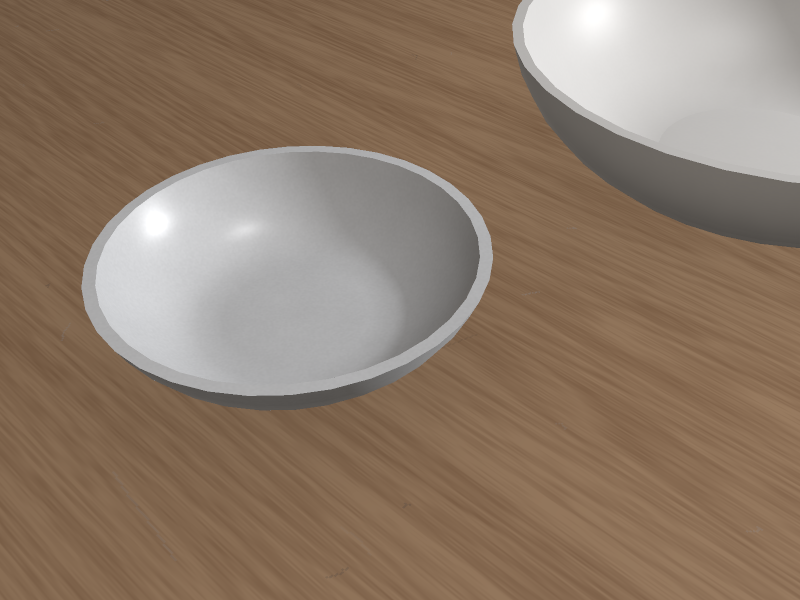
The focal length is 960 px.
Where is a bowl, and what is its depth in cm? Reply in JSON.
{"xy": [288, 276], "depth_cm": 24.8}
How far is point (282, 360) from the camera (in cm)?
22.4
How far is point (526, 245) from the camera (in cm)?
26.3
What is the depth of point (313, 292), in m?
0.243
